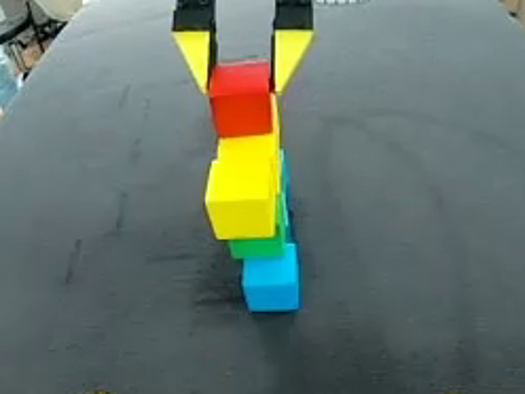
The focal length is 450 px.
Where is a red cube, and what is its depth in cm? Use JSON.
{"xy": [240, 87], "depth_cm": 21.5}
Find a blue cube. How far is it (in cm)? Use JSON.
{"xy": [267, 278], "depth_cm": 24.8}
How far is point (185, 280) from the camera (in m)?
0.291
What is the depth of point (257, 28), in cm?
51.8
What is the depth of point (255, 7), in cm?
56.2
